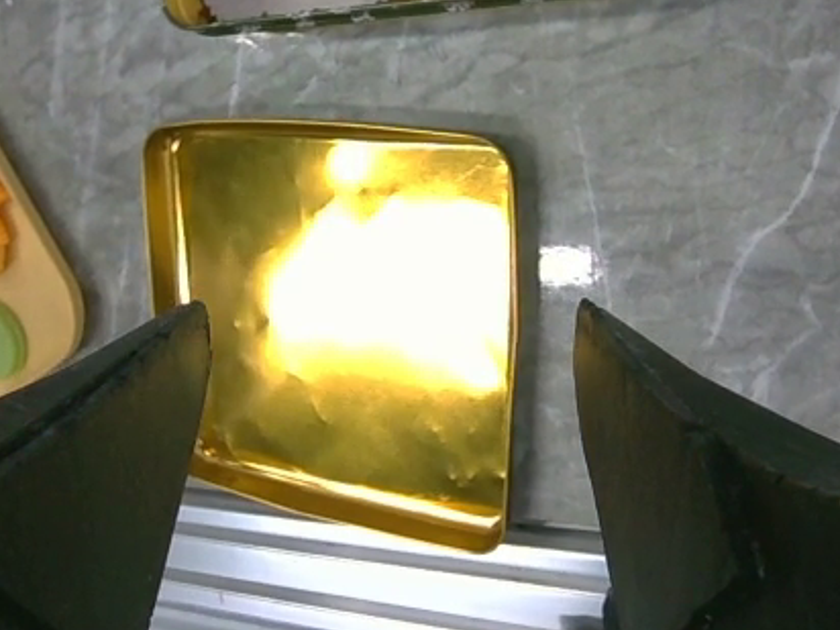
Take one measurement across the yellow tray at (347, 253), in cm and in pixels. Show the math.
Actual span ≈ 17.8 cm
Opposite edges: (319, 514), (336, 125)
Apparent span = sqrt((336 - 319)^2 + (514 - 125)^2) = 389 px
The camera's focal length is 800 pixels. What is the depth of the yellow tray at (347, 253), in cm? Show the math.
Distance = focal length * actual span / apparent span = 800 * 17.8 / 389 = 36.6 cm
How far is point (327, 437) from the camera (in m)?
0.37
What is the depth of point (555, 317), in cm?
31.3
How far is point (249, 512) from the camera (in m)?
0.40
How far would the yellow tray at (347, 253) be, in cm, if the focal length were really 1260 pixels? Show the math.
Distance = focal length * actual span / apparent span = 1260 * 17.8 / 389 = 57.7 cm
